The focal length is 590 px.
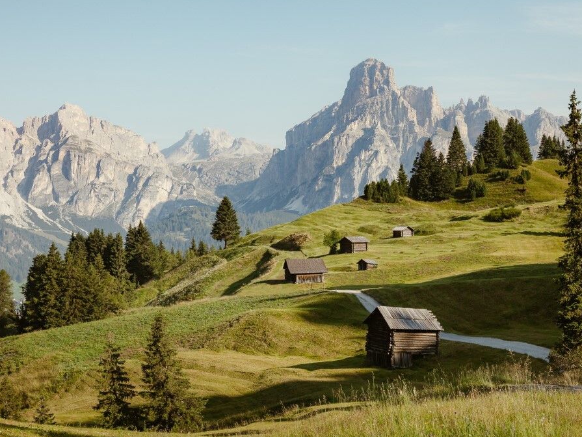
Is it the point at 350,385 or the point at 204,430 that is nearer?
the point at 204,430

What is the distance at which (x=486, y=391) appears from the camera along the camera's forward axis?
61.7ft

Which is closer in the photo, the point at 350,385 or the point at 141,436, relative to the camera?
the point at 141,436

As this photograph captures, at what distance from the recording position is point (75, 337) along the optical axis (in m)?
73.6

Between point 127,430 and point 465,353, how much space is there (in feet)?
106

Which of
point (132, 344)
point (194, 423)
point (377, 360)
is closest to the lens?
point (194, 423)

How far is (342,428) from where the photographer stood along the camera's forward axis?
10.1 meters

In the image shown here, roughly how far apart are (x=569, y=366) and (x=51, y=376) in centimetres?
4871

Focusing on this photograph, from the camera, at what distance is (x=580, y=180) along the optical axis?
129ft

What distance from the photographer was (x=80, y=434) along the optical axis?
25619 mm

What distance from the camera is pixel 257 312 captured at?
70.2m

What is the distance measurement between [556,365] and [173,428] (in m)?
23.6

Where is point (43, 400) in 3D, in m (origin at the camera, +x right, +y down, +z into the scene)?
(-22.24, 16.43, 52.96)

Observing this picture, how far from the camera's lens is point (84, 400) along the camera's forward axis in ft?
172

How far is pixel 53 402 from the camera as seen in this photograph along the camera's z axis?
53.6m

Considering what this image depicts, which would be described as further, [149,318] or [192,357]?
[149,318]

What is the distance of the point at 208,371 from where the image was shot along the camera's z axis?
5287 cm

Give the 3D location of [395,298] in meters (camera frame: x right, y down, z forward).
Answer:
(13.22, 10.15, 74.24)

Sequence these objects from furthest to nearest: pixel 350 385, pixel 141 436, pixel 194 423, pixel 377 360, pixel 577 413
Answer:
pixel 377 360 > pixel 350 385 > pixel 194 423 > pixel 141 436 > pixel 577 413

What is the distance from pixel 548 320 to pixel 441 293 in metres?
13.5

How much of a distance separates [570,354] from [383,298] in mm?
39286

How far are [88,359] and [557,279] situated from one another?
47838 mm

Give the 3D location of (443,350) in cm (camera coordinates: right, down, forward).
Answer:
(1418, 1228, 5450)
